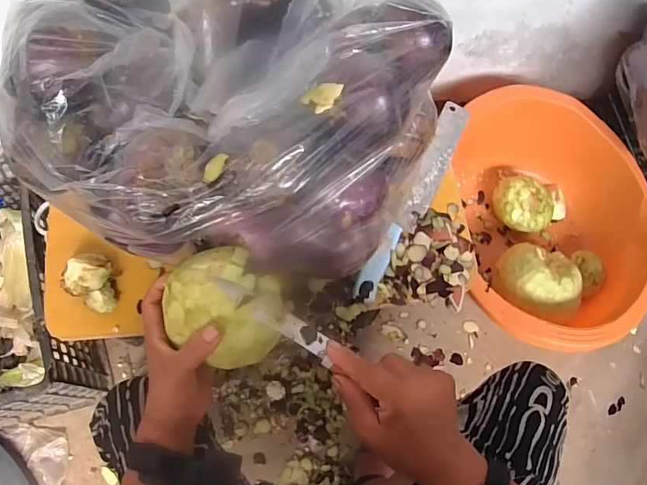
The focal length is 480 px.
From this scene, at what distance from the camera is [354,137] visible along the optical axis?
40.5 centimetres

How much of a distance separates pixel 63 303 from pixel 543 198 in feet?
2.819

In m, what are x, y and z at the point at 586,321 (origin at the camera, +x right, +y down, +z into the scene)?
(0.478, 0.138, 0.760)

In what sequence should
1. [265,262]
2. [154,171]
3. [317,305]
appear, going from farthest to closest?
[317,305], [265,262], [154,171]

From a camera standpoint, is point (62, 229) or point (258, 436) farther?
point (258, 436)

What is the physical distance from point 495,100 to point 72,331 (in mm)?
880

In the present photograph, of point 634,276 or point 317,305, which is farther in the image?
point 634,276

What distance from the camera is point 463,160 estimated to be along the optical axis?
37.57 inches

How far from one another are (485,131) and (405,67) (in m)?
0.616

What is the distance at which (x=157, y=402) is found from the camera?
371mm

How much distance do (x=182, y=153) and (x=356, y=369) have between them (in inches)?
9.02

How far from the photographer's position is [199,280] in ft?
1.251

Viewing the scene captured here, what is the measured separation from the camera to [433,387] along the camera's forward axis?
317mm

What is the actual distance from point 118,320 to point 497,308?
21.78 inches

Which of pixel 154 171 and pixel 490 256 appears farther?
pixel 490 256

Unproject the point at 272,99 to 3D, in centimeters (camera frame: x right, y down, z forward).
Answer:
(-4.2, -12.2, 39.3)

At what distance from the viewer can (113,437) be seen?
400 mm

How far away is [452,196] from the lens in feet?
2.177

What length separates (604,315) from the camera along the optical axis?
2.499 feet

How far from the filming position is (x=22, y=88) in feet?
1.066

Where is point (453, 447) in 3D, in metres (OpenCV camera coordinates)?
(0.096, 0.146, 0.311)

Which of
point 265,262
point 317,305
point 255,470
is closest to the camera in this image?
point 265,262

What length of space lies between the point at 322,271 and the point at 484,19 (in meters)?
0.617
